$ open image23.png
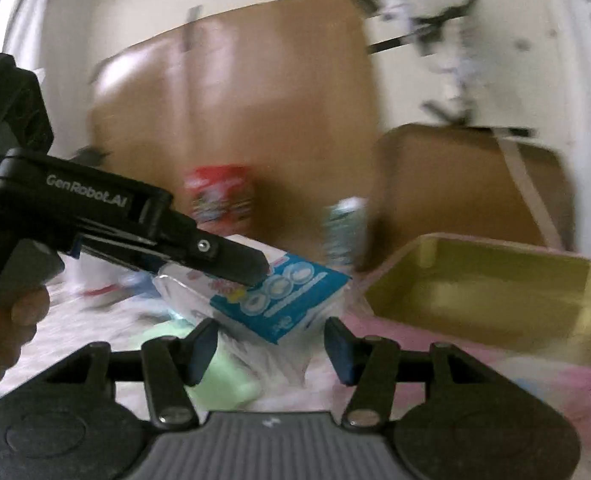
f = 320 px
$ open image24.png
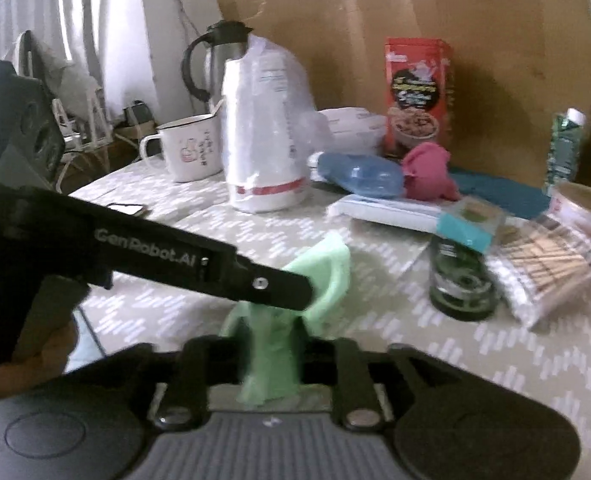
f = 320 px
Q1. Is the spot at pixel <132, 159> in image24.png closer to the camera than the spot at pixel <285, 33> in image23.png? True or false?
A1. False

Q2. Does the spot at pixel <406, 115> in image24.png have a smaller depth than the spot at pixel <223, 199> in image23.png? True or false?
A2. True

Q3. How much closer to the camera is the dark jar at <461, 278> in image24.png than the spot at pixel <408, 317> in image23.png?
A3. 17.9 centimeters

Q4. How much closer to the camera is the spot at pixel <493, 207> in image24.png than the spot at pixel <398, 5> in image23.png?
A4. 15.1 centimeters

